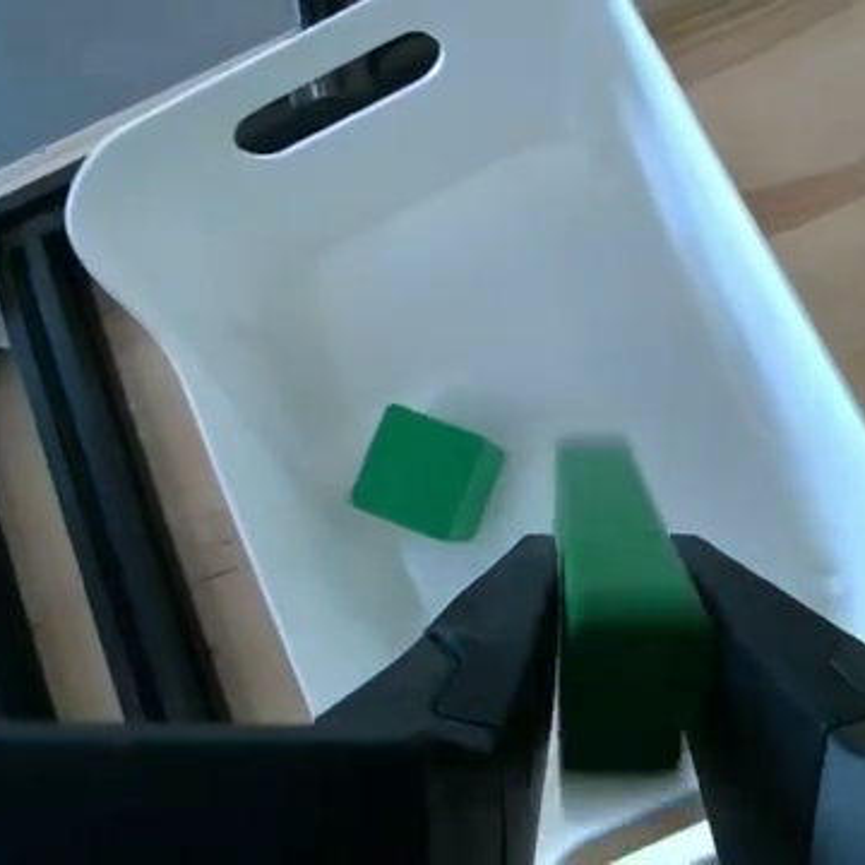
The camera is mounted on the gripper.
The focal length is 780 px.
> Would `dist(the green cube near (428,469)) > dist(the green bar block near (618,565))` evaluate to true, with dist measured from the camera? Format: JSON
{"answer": "yes"}
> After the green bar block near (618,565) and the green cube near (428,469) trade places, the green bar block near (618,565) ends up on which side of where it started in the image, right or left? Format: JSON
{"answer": "left"}
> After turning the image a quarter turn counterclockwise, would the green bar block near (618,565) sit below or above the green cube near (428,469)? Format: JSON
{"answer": "above"}
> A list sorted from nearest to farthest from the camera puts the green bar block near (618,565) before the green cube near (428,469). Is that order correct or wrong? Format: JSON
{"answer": "correct"}
